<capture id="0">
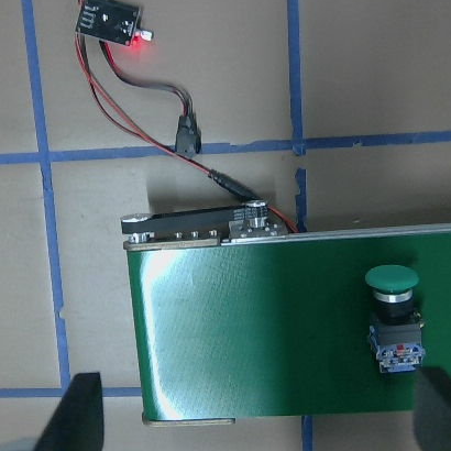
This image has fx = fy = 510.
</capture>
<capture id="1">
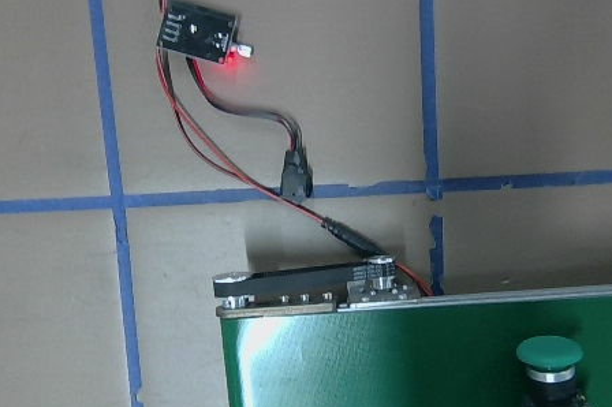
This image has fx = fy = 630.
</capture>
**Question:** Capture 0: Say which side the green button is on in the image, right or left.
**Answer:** right

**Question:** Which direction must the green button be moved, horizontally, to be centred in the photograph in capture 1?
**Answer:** left

